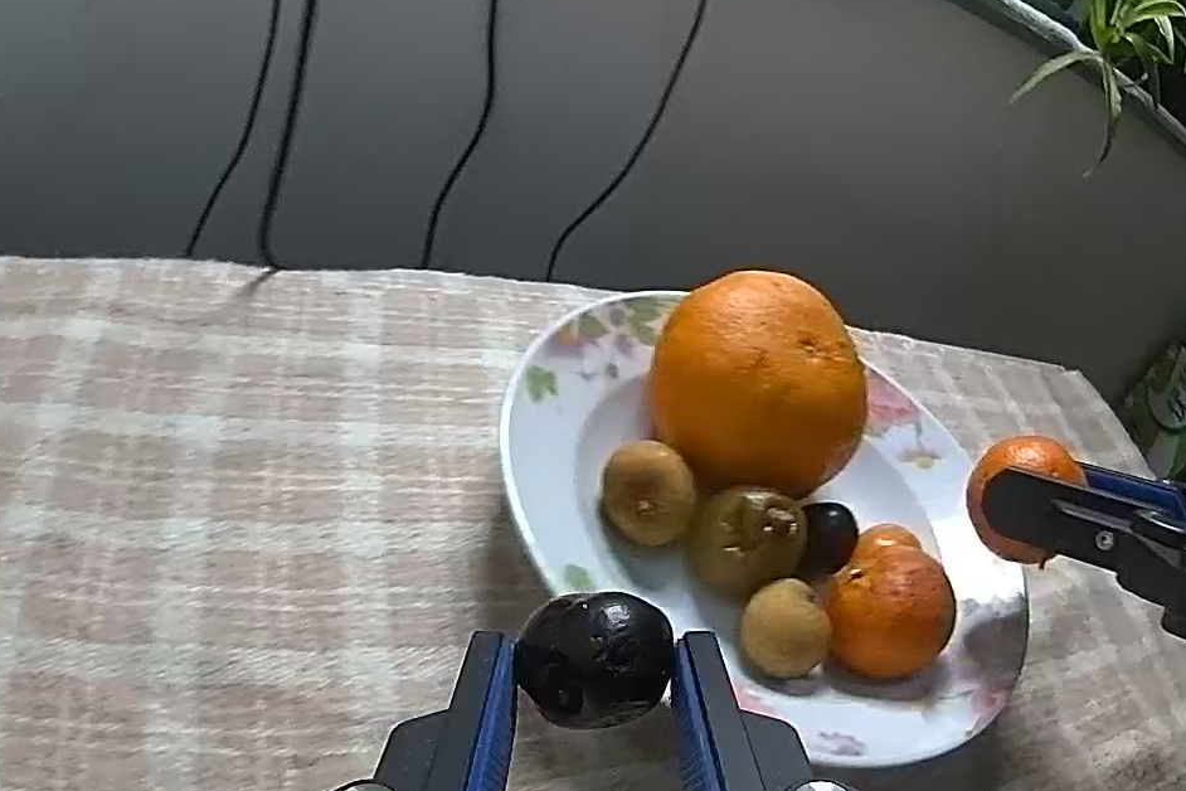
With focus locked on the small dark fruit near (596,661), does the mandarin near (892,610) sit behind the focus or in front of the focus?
Behind the focus.

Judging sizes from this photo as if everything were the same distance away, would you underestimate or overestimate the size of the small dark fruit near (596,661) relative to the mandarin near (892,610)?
Overestimate.

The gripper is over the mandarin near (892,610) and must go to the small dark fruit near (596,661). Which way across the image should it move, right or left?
Left.

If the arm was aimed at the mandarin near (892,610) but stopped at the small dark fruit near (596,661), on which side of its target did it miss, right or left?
Left.

